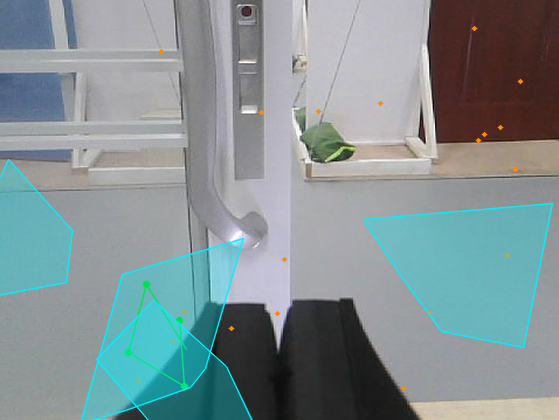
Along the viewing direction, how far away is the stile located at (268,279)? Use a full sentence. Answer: The estimated depth of the stile located at (268,279) from the camera is 22.3 inches.
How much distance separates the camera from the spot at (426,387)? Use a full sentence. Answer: From where the picture was taken, the spot at (426,387) is about 58.2 inches away.
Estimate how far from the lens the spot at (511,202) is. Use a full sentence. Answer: The distance between the camera and the spot at (511,202) comes out to 103.4 inches.
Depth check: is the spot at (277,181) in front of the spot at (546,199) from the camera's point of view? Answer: Yes.
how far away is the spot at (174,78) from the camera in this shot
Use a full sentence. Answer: The camera sees the spot at (174,78) at a depth of 21.4 inches.
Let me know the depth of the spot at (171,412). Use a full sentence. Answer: The range from the camera to the spot at (171,412) is 3.2 inches.
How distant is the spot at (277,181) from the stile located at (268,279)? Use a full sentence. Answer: Measured point to point, the stile located at (268,279) and the spot at (277,181) are 3.9 inches apart.
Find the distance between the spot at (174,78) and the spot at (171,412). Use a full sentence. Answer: Taking depth into account, the spot at (174,78) and the spot at (171,412) are 19.5 inches apart.
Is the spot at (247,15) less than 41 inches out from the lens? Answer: Yes.
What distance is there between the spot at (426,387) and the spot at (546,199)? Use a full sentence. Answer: The straight-line distance between the spot at (426,387) and the spot at (546,199) is 59.9 inches.
